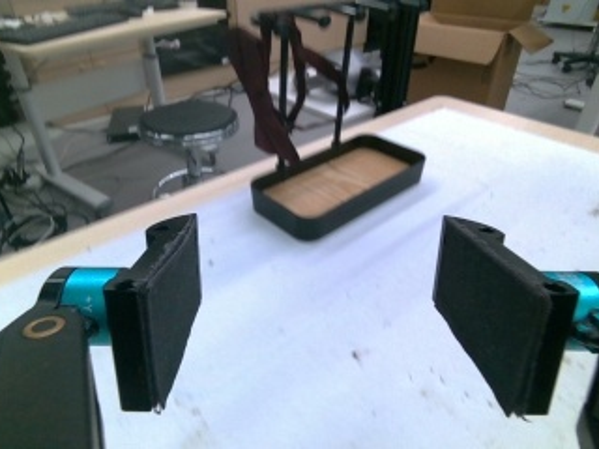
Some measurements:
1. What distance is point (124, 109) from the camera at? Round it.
approximately 245 cm
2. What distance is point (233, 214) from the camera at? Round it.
approximately 44 cm
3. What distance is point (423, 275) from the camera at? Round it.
approximately 36 cm
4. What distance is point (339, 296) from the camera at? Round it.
approximately 34 cm
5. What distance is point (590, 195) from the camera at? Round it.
approximately 48 cm
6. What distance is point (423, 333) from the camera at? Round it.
approximately 31 cm
